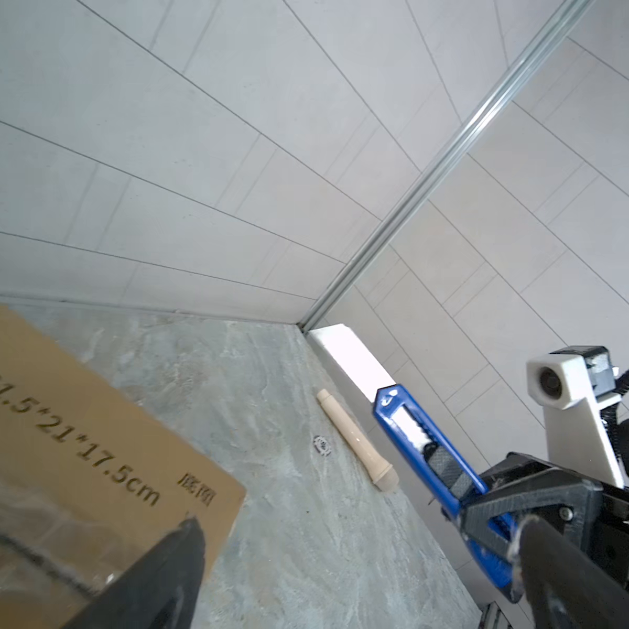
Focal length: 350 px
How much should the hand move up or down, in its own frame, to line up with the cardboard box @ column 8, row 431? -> down 4.1 centimetres
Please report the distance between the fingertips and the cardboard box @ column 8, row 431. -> ~21.4 centimetres
